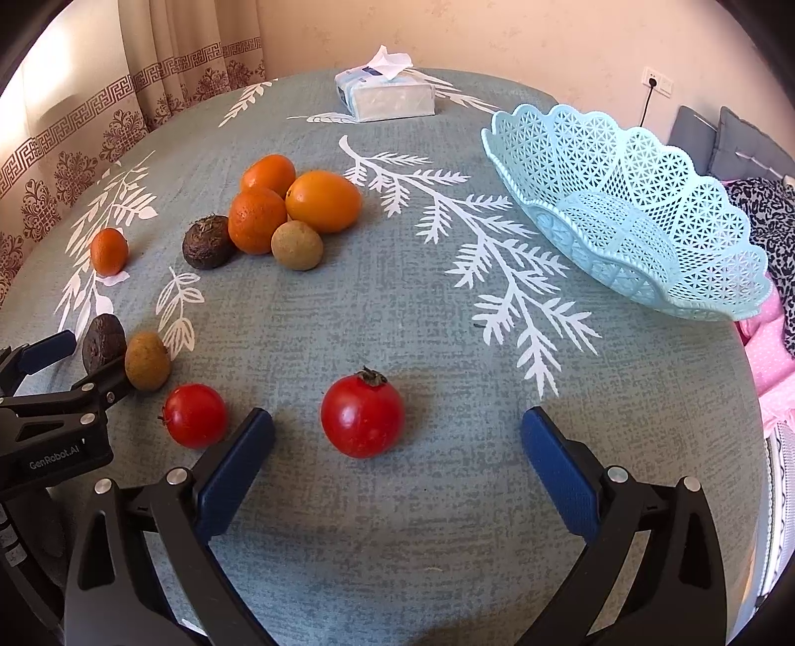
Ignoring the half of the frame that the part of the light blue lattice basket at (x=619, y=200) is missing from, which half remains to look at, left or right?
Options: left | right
right
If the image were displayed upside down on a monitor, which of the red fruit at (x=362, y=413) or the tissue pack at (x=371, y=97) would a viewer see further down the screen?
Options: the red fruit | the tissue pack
the tissue pack
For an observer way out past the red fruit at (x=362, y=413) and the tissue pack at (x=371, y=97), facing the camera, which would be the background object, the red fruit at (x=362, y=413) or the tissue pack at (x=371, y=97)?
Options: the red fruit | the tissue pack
the red fruit
